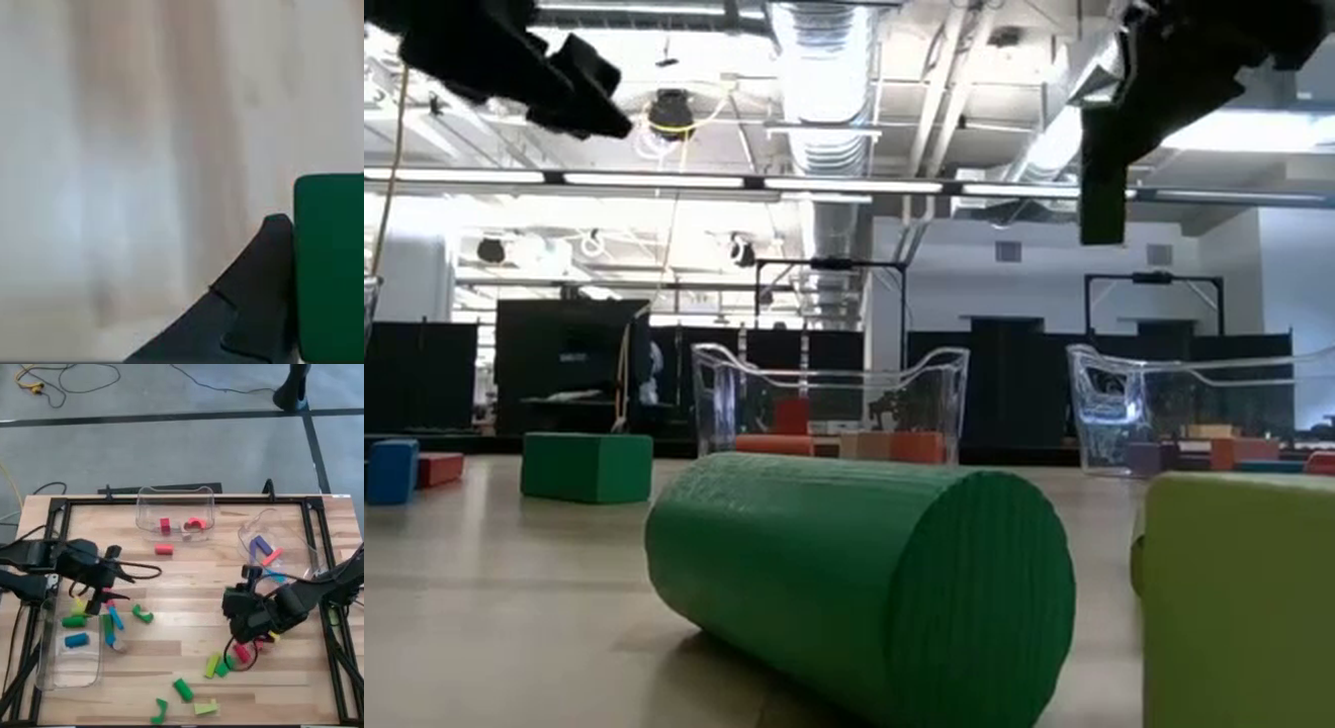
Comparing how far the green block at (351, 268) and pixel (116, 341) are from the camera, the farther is pixel (116, 341).
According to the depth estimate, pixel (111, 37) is 11.2 in from the camera.
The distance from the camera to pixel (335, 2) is 13.6 in.
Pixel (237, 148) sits 11.9 in from the camera.
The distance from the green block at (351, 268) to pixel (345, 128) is 10.6 in.
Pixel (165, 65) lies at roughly 11.6 in from the camera.
